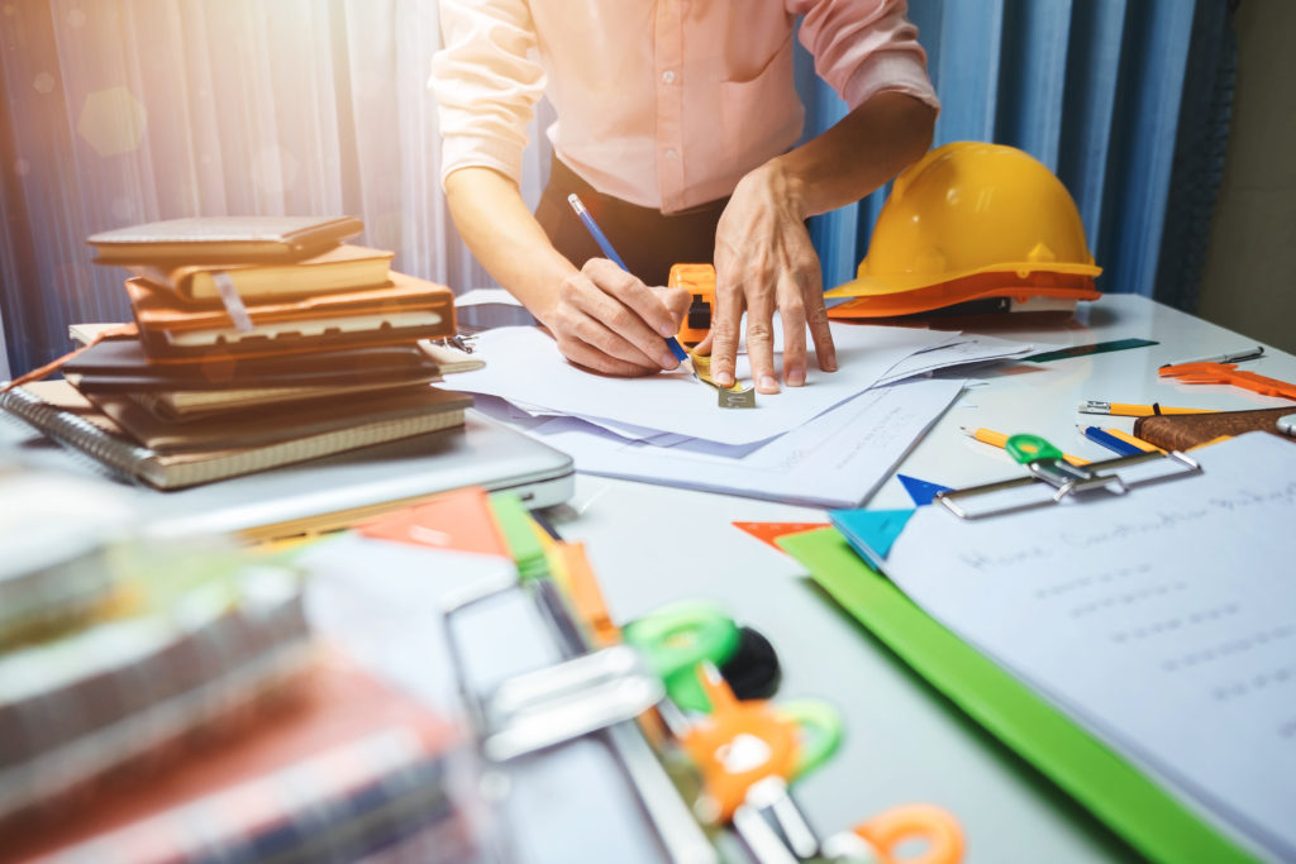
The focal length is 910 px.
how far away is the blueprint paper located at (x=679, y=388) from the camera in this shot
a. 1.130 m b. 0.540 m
b. 0.540 m
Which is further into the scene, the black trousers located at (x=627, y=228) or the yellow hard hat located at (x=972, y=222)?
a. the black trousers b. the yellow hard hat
a. the black trousers
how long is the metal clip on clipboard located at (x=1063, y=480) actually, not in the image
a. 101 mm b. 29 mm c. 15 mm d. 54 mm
a. 101 mm
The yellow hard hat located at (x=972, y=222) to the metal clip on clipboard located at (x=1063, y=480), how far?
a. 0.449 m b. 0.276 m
a. 0.449 m
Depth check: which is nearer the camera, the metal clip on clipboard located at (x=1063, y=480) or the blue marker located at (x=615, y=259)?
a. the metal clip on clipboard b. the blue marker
a. the metal clip on clipboard
